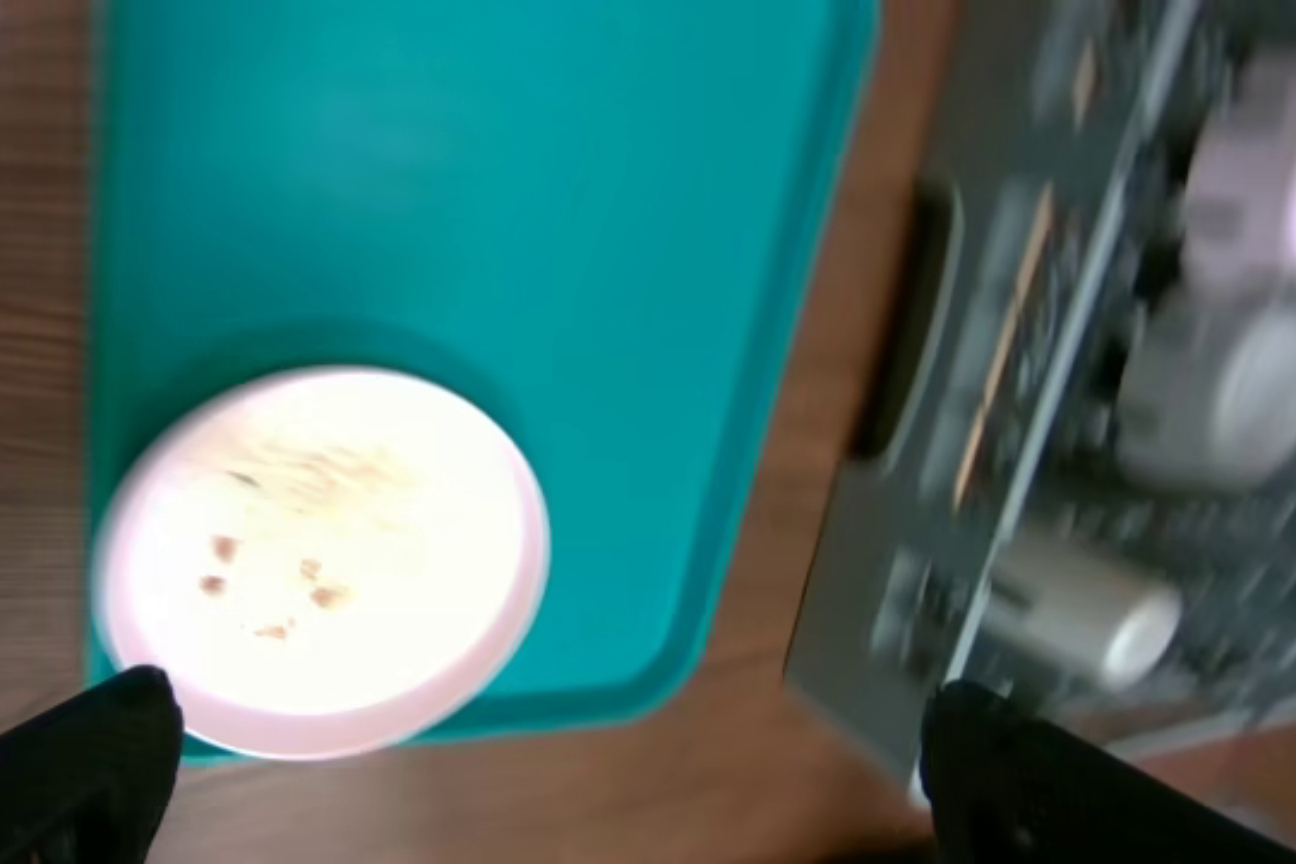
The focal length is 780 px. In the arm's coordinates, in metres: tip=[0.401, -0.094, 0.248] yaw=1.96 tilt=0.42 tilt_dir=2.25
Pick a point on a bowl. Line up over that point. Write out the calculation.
Bowl: at (325, 548)
Going straight down, the gripper lands at: (305, 323)
Offset right in the image ≈ -0.002 m
Offset up in the image ≈ -0.099 m
Image right, in the arm's axes = (cos(yaw), sin(yaw)) = (cos(1.96), sin(1.96)) = (-0.379, 0.925)
Image up, in the arm's axes = (-sin(yaw), cos(yaw)) = (-0.925, -0.379)
Move = offset right · image right + offset up · image up = -0.002 · (-0.379, 0.925) + (-0.099) · (-0.925, -0.379) = (0.092, 0.036) m
Target = tip + move = (0.401, -0.094) + (0.092, 0.036) = (0.493, -0.058) m
Distance to move = √(0.092² + 0.036²) = 0.099 m
Lined up before the move (within 0.02 m)? 0.099 ≥ 0.02, so no
